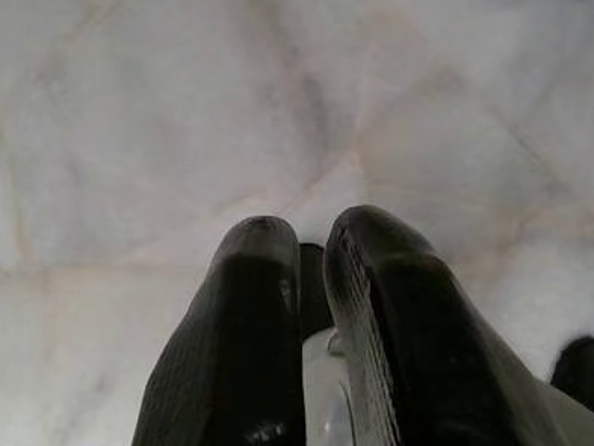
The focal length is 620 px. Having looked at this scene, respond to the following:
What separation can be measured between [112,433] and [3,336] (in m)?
0.154

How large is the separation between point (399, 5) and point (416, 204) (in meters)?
0.230

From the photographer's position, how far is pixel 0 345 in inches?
25.29

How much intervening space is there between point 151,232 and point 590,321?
0.479 metres

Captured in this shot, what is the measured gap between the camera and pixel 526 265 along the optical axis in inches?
26.70

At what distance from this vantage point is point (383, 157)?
0.683 metres

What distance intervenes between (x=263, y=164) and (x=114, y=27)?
230mm

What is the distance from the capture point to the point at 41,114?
0.664 m

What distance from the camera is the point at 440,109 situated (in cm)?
68.9

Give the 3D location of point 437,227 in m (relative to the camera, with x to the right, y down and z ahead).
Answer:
(0.151, 0.004, 0.678)

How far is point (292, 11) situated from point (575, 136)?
34.5cm

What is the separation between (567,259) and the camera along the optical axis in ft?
2.232

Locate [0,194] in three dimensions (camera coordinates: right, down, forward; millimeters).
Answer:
(-323, -31, 654)

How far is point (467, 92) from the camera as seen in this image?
2.270ft

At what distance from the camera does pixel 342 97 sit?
687 millimetres

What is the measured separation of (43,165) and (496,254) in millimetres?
502

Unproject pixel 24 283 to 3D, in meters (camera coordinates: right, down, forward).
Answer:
(-0.291, 0.064, 0.647)

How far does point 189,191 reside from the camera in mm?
666
